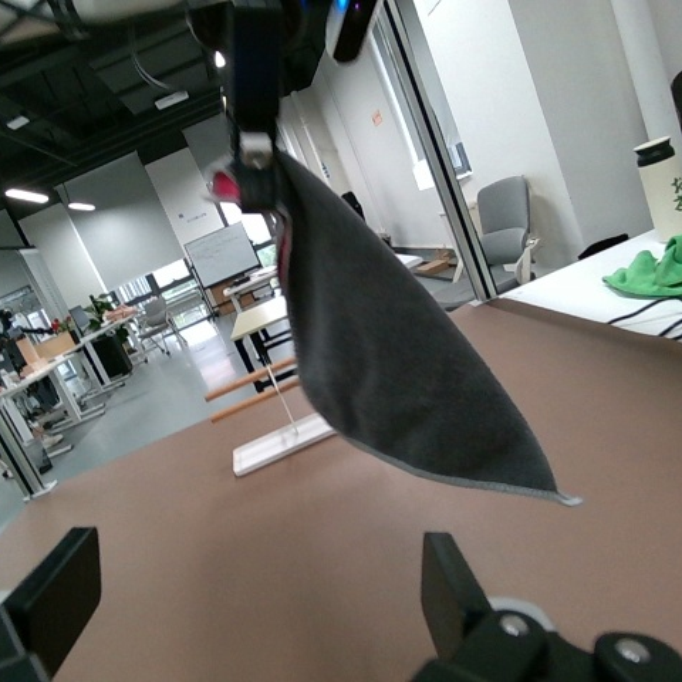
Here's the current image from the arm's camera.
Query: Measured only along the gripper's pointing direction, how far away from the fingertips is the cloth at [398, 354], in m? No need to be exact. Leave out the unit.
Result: 0.14
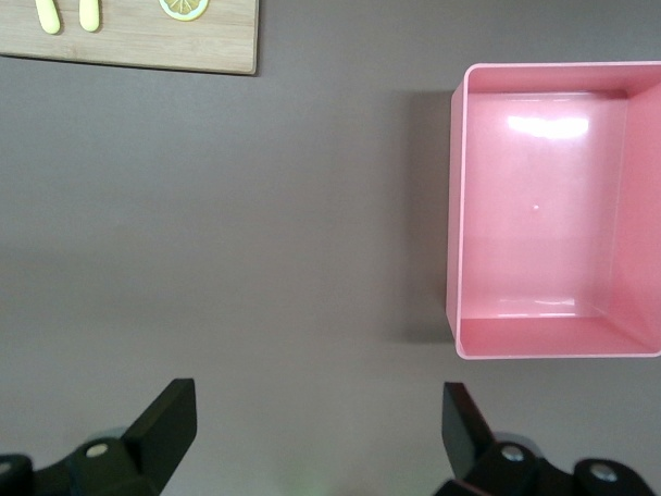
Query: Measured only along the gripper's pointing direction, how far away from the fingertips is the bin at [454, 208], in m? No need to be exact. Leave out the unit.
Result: 0.34
